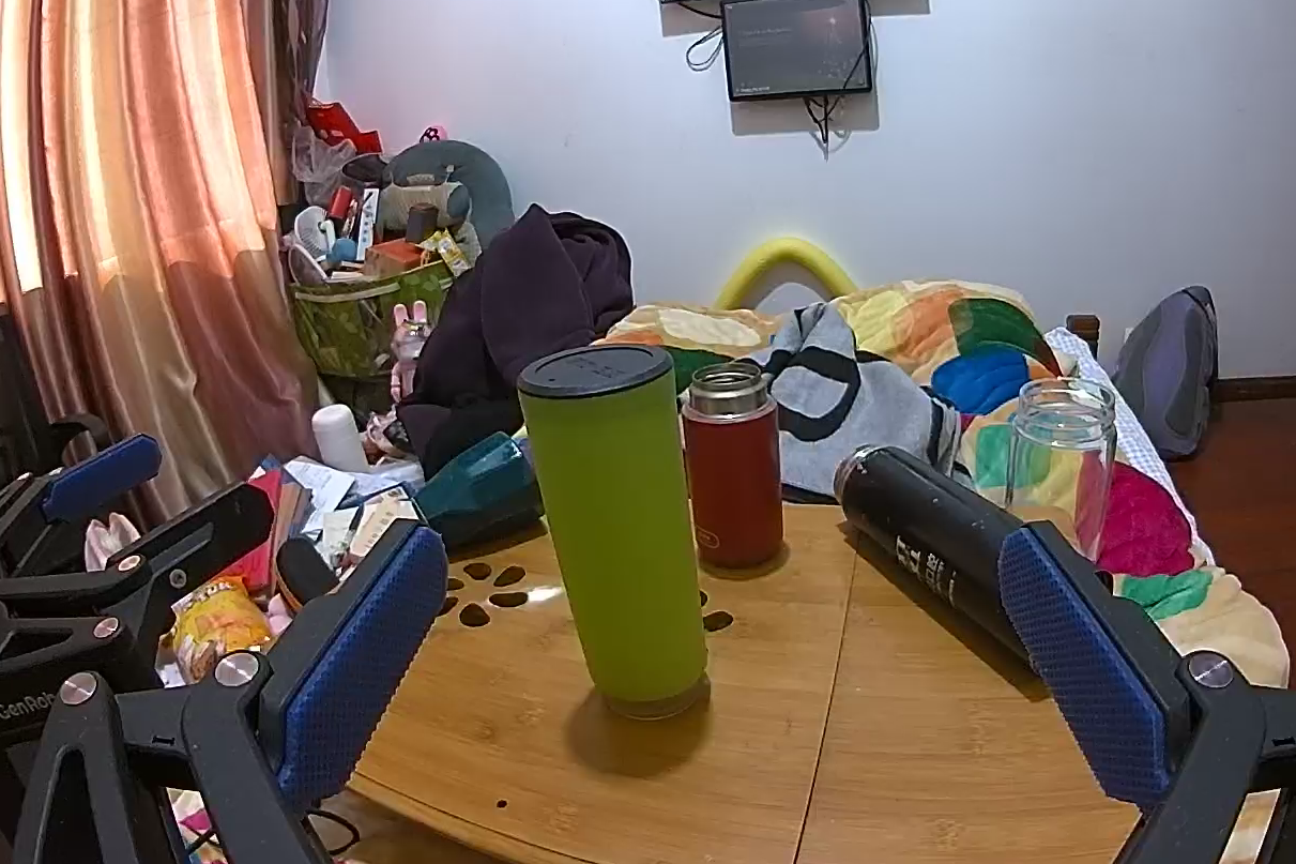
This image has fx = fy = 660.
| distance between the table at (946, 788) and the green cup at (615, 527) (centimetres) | 18.8 |
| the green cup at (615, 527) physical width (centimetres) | 6.0 |
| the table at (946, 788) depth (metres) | 0.229 |
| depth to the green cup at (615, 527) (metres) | 0.255 |
